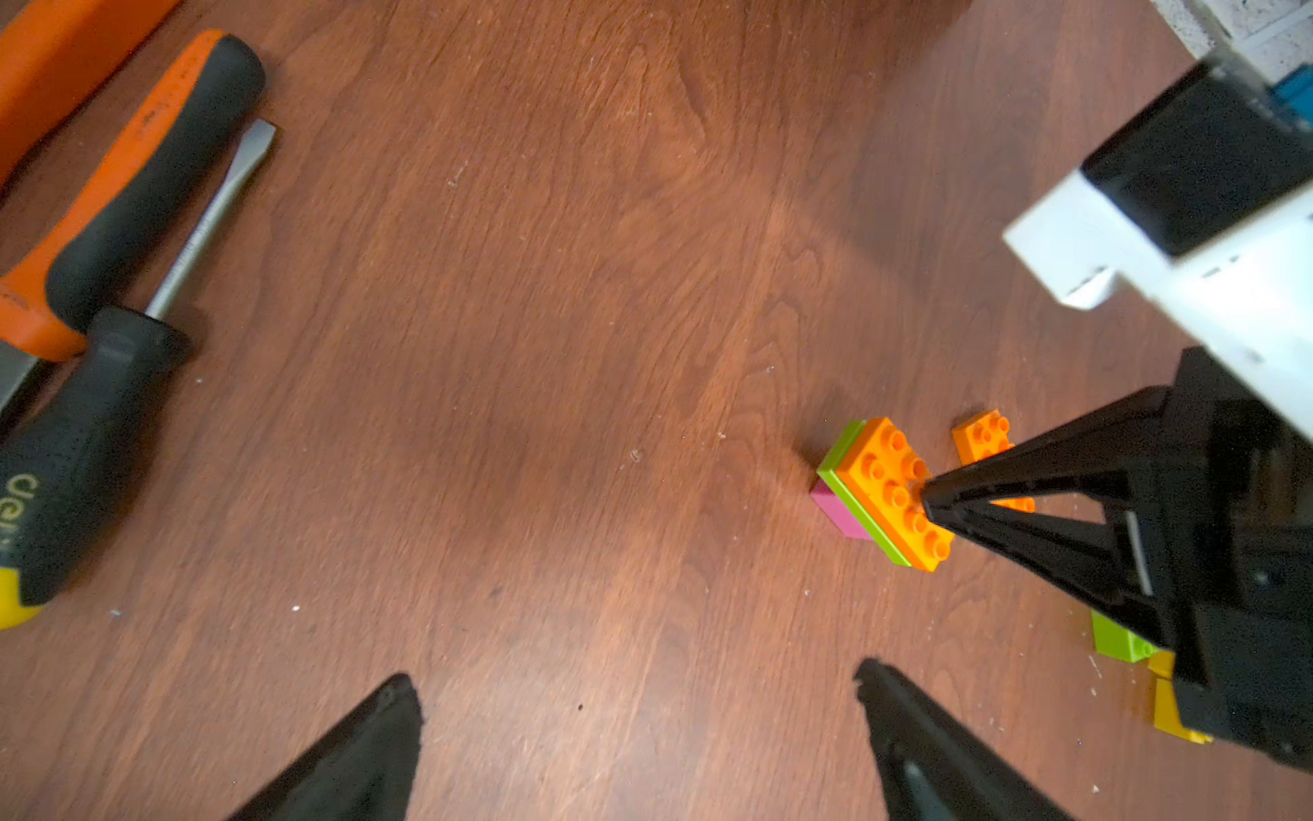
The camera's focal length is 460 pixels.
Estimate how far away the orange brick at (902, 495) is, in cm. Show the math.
Actual size: about 6.7 cm
Opposite edges: (857, 439), (949, 552)
Size in pixels = sqrt((949 - 857)^2 + (552 - 439)^2) = 146 px
Distance = focal length * actual size / size in pixels = 460 * 6.7 / 146 = 21.1 cm
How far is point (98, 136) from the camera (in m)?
0.150
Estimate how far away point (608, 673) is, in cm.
19.5
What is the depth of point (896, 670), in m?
0.087
